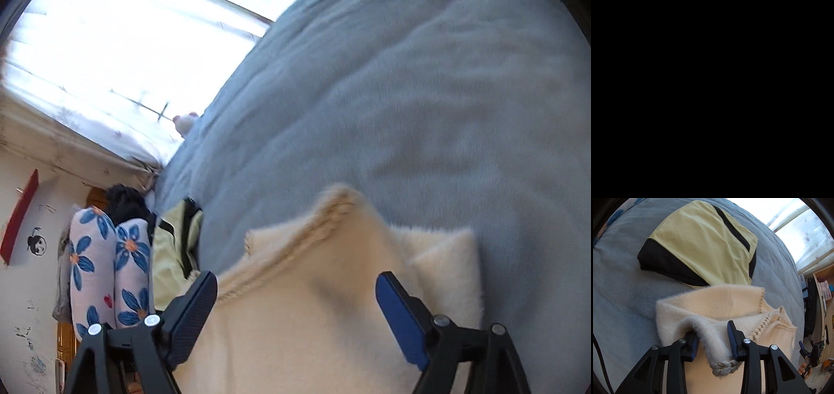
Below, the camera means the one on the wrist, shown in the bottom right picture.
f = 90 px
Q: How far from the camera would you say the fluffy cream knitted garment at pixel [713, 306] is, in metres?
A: approximately 0.164 metres
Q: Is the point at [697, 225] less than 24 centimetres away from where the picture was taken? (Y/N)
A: Y
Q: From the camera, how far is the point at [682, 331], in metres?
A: approximately 0.099 metres
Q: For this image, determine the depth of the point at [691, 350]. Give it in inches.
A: approximately 2.8 inches
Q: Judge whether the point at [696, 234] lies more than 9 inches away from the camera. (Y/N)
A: N
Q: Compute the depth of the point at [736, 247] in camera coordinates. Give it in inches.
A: approximately 8.5 inches
